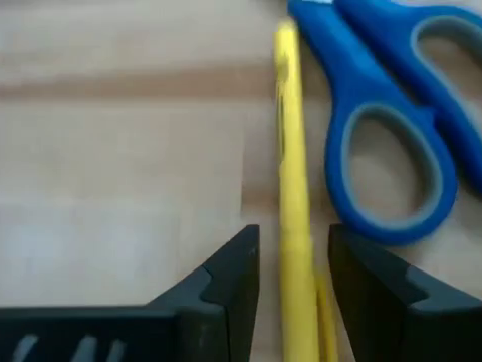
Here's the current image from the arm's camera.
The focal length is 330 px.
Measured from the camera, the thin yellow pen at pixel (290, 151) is 10 centimetres away.
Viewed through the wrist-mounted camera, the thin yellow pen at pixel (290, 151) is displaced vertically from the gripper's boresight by 3 centimetres up.
